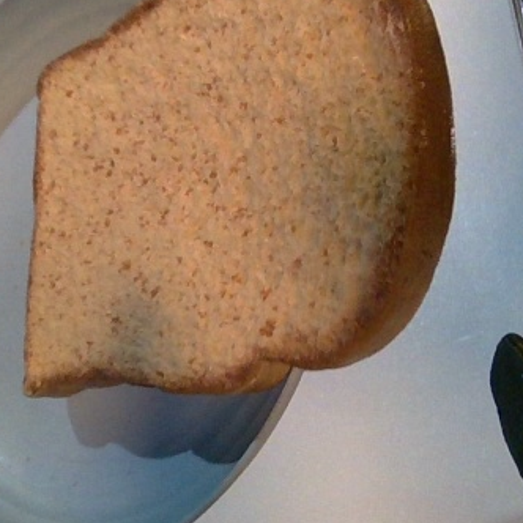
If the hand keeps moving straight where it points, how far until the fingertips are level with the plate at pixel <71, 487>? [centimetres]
5.1 centimetres
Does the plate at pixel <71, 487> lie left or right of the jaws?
left
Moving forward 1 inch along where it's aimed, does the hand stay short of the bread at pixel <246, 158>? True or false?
true
